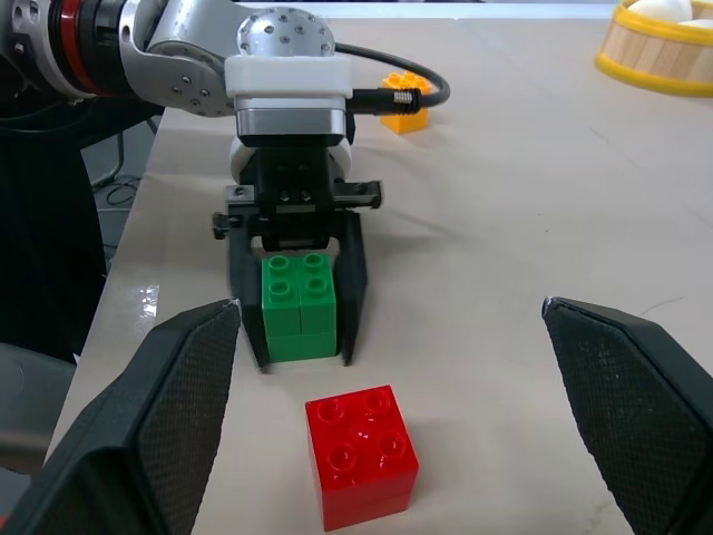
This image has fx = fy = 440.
**Question:** Now find how far the green cube @ [304, 294] is from the surface at [108, 338]. [m] Tell me briefly.
**Answer:** Roughly 0.102 m.

**Question:** What's the camera's distance to the surface at [150, 206]? [m] Tell me briefly.
**Answer:** Estimated at 0.283 m.

**Question:** Does the surface at [487, 224] or the green cube @ [304, 294] sit farther from the camera? Tell me briefly.
**Answer:** That's the surface at [487, 224].

